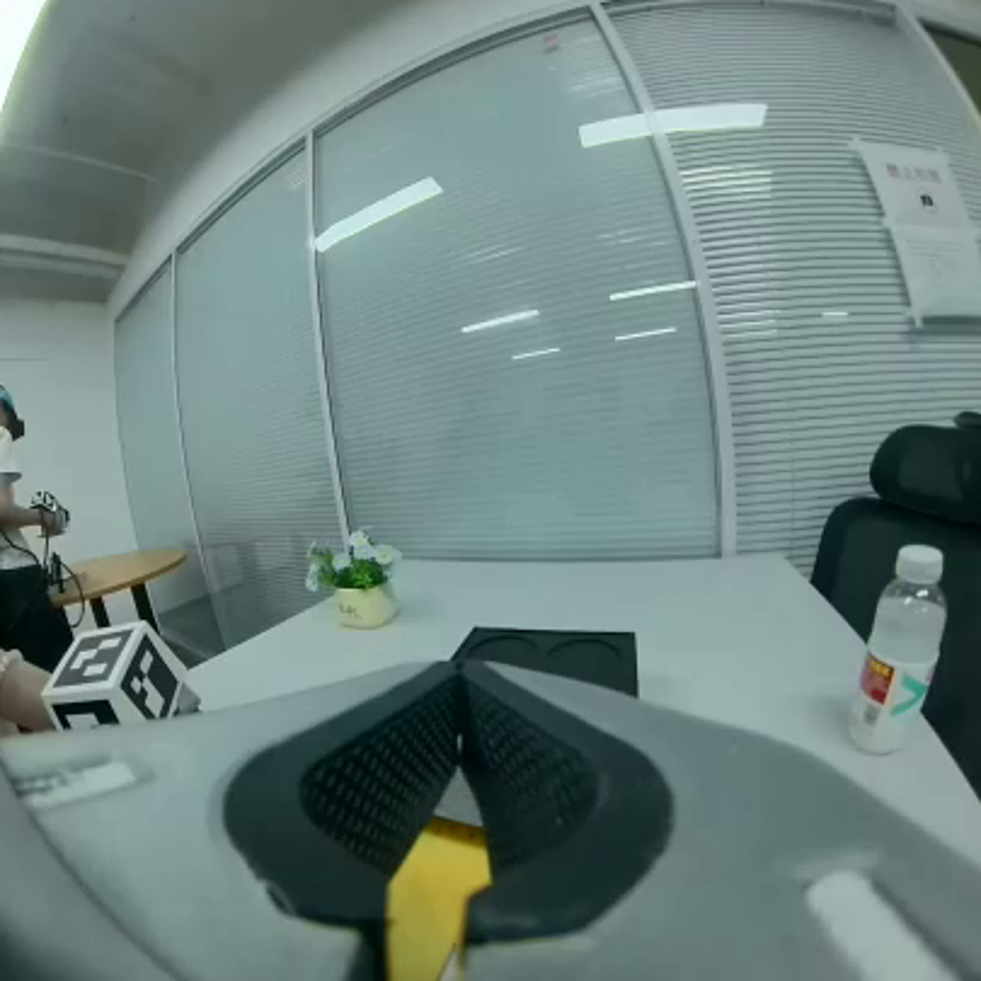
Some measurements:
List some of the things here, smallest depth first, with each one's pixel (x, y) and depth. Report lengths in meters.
black tray: [606, 660]; 0.352 m
white flower pot: [366, 609]; 0.656 m

